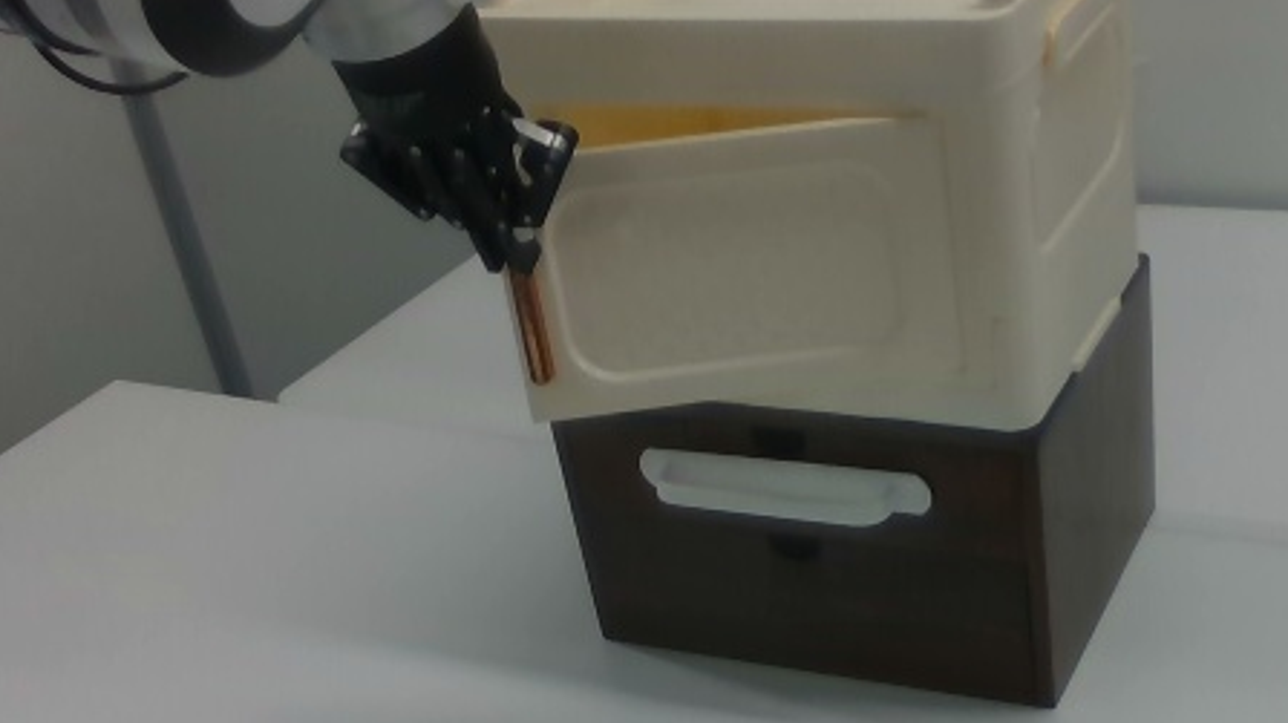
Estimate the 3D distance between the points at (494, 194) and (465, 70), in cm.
8.5
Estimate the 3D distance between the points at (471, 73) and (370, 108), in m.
0.05
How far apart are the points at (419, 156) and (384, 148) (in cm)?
3.6
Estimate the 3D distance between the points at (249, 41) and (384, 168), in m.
0.23
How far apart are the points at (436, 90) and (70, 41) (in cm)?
17.2
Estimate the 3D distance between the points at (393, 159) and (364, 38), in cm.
13.3
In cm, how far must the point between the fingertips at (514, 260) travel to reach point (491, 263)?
1.6
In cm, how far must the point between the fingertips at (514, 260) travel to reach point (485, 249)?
2.4
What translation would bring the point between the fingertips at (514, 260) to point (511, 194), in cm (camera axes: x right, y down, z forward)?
0.6, -2.8, -4.3
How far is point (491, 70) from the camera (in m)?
0.88
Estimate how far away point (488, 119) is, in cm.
88.4
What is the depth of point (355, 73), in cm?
84.1
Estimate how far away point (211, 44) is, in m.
0.71
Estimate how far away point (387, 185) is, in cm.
94.7
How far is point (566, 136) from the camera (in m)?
0.91
